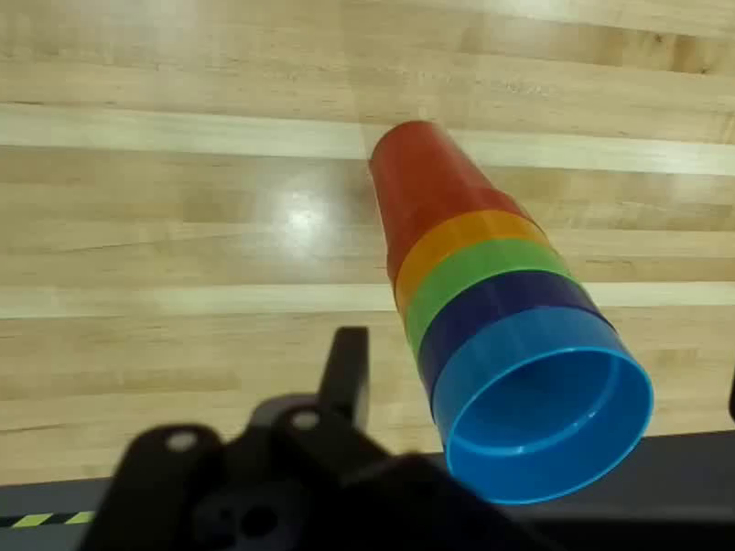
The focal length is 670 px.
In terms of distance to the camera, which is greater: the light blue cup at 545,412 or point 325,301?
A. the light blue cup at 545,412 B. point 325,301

B

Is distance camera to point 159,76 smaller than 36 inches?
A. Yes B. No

A

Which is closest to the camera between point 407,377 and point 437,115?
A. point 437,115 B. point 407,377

A

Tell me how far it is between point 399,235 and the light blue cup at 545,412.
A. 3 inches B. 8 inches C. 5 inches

C

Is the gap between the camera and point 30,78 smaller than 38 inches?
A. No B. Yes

B

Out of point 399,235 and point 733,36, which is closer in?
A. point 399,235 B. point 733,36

A

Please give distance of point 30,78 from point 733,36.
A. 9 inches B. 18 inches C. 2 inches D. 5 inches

B

